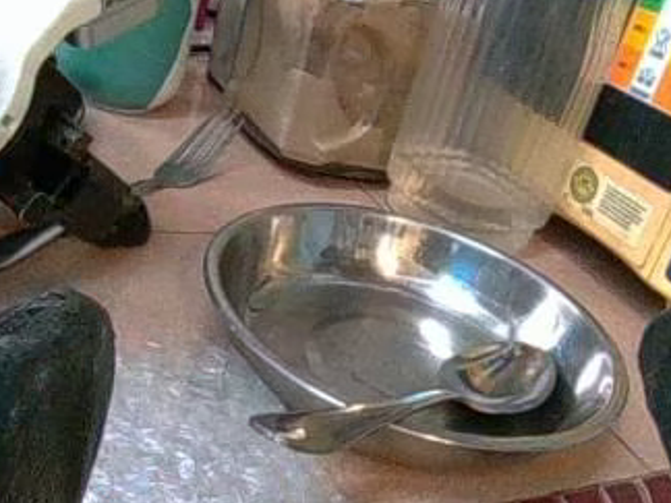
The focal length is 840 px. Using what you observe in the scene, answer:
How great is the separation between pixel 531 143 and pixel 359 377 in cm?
17.5

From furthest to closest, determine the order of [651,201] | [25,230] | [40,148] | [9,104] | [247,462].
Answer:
1. [651,201]
2. [25,230]
3. [40,148]
4. [9,104]
5. [247,462]

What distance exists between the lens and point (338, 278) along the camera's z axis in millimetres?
356

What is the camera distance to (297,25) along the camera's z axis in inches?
17.42

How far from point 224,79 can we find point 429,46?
0.547 ft

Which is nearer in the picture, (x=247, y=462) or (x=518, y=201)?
(x=247, y=462)

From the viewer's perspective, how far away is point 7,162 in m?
0.277

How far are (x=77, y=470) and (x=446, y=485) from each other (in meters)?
0.197

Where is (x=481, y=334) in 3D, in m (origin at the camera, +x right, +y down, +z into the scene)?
(0.060, 0.034, 0.343)

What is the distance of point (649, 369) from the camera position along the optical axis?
0.329ft

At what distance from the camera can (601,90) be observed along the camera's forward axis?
436 millimetres

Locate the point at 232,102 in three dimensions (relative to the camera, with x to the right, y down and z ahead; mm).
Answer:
(-63, -91, 508)

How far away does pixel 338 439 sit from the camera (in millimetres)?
229

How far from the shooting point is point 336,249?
360 mm

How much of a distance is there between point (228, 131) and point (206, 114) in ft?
0.088

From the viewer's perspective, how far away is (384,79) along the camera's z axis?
449 millimetres

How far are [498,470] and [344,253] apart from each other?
12.3 centimetres

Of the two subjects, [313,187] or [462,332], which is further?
[313,187]

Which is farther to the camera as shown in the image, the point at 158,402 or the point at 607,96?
the point at 607,96

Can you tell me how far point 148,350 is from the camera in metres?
0.263

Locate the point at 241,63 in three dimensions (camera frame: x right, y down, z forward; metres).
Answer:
(-0.057, -0.113, 0.500)

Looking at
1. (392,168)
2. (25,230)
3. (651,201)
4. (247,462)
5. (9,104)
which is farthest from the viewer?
(392,168)
